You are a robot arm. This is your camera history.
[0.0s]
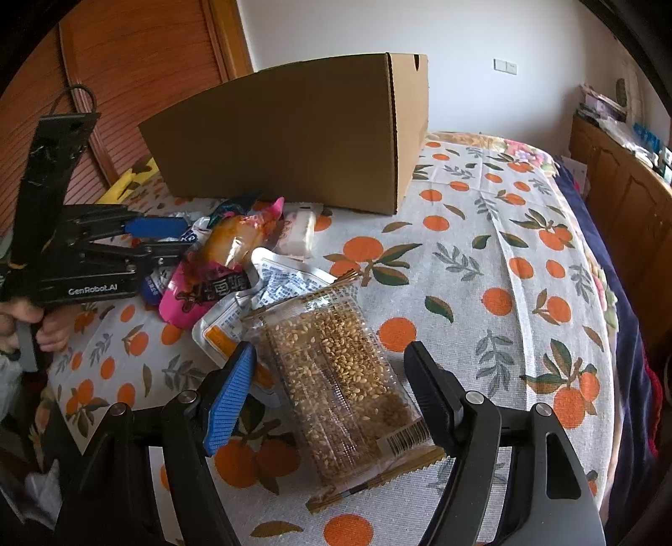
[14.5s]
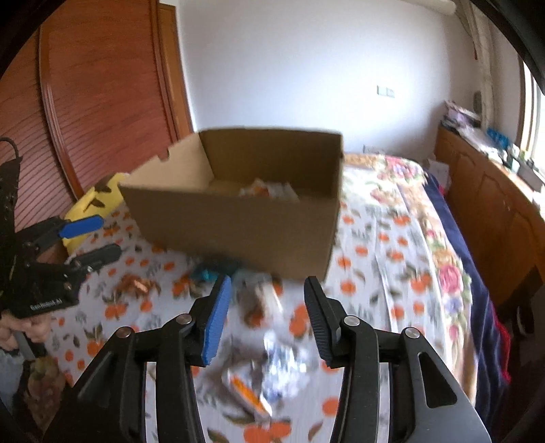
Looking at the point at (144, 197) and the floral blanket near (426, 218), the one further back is the floral blanket near (426, 218).
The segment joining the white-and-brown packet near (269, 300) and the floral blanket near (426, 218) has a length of 792 mm.
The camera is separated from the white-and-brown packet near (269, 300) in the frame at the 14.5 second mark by 223 mm.
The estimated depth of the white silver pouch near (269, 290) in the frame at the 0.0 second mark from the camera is 138 mm.
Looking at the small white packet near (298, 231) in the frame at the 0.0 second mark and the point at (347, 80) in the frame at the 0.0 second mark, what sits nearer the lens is the point at (347, 80) in the frame at the 0.0 second mark.
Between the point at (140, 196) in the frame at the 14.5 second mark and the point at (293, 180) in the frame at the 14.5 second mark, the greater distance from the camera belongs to the point at (293, 180) in the frame at the 14.5 second mark.
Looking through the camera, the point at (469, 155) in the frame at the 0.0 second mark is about 258 mm away.
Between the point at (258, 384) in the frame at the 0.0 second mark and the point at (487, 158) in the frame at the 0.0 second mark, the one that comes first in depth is the point at (258, 384) in the frame at the 0.0 second mark.
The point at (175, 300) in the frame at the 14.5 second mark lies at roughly 241 mm from the camera.
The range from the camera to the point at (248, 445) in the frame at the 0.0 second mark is 99 mm.
